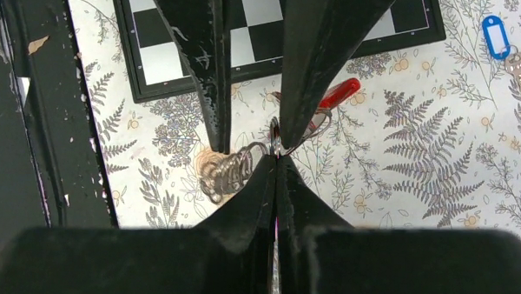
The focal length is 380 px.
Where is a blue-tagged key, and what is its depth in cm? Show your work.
Location: (493, 29)
Edge pixels: (489, 16), (503, 59)
Span in pixels = √((503 - 489)² + (59 - 16)²) = 45 px
Real span ≈ 5.0 cm
Distance = focal length × real span / span in pixels = 380 × 5.0 / 45 = 42.2 cm
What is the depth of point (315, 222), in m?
0.082
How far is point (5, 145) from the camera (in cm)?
36.7
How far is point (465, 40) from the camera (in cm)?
40.2
